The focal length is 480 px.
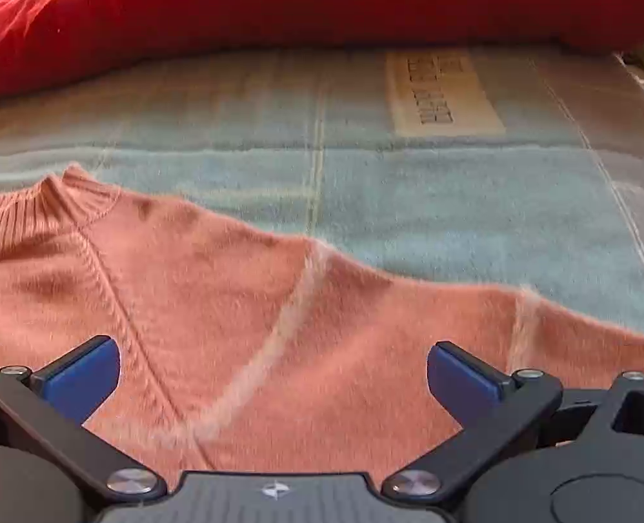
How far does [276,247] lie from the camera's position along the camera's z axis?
0.779 feet

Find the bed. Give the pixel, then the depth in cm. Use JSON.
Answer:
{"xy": [422, 200], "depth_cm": 26.6}

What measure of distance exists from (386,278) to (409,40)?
27.9 cm

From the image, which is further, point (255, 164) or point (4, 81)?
point (4, 81)

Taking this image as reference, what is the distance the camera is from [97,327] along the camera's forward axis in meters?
0.201

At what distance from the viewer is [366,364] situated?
0.192m

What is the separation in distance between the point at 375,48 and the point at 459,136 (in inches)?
6.30

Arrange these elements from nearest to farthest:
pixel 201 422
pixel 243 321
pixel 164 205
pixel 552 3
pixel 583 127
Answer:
pixel 201 422, pixel 243 321, pixel 164 205, pixel 583 127, pixel 552 3

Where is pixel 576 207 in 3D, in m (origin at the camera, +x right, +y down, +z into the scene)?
(0.150, -0.029, 0.252)

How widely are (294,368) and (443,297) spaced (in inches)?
2.91

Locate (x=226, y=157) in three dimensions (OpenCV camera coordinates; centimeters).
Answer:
(-6.2, -6.8, 30.7)

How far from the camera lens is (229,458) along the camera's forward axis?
0.531 feet

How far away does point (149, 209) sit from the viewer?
267mm

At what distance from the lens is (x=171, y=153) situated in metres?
0.316

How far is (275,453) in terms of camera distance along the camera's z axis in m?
0.165

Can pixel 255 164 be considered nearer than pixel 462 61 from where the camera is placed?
Yes

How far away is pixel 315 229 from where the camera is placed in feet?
0.844

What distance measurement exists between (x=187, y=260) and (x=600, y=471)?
213mm
